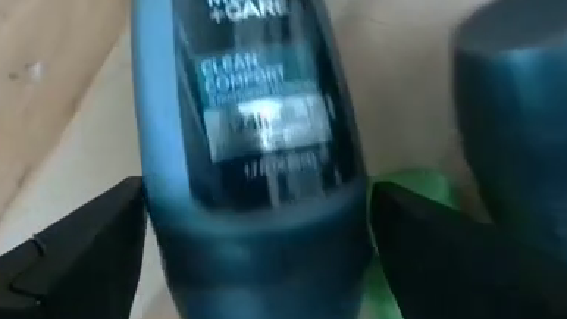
side-to-side offset of the grey Dove roll-on at (x=248, y=99) from fingertips
Answer: left 0.4 centimetres
In the end effector's frame, what's the up/down move from the current aim to the grey Dove roll-on at (x=248, y=99)?
Answer: up 2.8 centimetres
